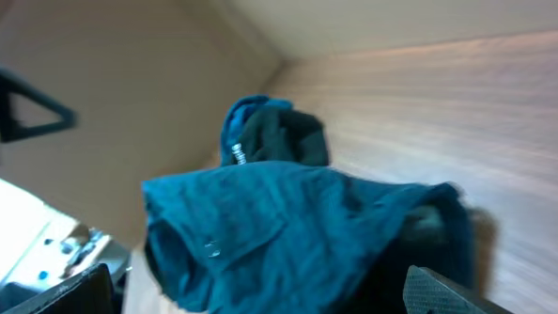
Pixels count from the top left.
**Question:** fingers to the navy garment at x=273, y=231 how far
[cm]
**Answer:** ~19 centimeters.

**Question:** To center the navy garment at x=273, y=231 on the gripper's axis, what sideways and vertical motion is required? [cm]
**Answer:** Right by 1 centimeter, then down by 10 centimeters.

